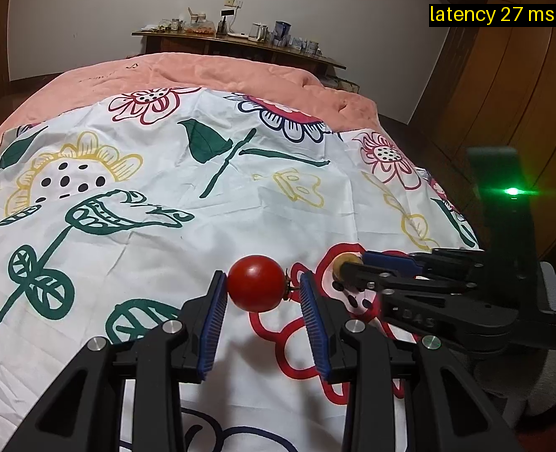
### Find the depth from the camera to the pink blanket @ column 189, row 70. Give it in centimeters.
Approximately 80.6 centimeters.

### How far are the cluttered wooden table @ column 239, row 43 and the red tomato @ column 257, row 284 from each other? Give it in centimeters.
Approximately 229.9 centimeters.

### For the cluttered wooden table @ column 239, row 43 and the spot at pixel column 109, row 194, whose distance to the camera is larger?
Farther: the cluttered wooden table @ column 239, row 43

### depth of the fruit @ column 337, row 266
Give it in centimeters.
Around 22.4 centimeters.

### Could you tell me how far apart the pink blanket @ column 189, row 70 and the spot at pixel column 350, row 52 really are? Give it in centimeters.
234.5 centimeters

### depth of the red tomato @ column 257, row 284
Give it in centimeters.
The red tomato @ column 257, row 284 sits about 11.7 centimeters away.

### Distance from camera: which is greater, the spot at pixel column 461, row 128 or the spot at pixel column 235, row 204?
I think the spot at pixel column 461, row 128.

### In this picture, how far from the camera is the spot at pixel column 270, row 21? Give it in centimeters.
Looks like 200.6 centimeters.

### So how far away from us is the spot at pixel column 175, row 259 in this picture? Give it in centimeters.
Approximately 16.3 centimeters.

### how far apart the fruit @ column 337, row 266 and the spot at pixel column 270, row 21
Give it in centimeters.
I get 275.6 centimeters.

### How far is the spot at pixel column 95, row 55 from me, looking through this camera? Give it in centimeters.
I'd say 181.5 centimeters.

